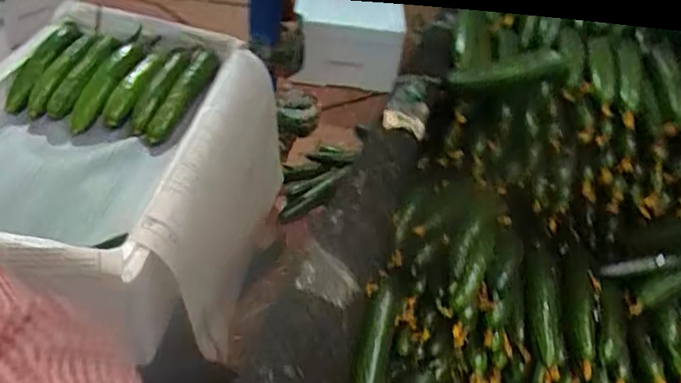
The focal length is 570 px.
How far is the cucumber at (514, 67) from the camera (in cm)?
62.7
